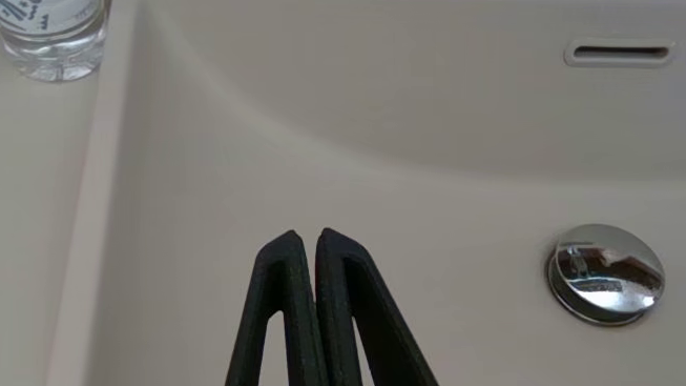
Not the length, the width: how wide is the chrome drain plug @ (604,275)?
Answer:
70 millimeters
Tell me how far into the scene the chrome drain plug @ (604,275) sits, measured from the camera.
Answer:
430 millimeters
